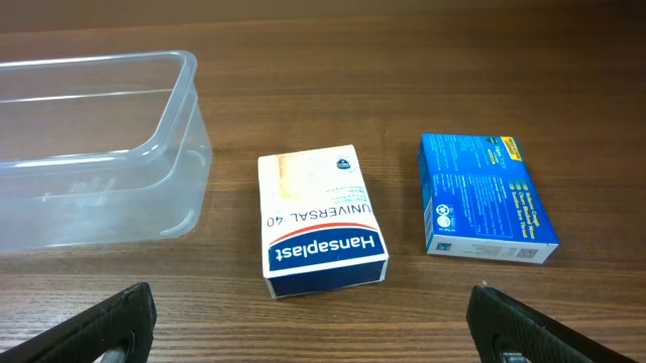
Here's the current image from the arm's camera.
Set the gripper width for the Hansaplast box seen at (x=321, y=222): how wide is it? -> ~0.08 meters
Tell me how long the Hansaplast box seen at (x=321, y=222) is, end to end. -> ~0.11 meters
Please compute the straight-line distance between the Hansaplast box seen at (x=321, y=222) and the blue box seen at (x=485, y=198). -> ~0.12 meters
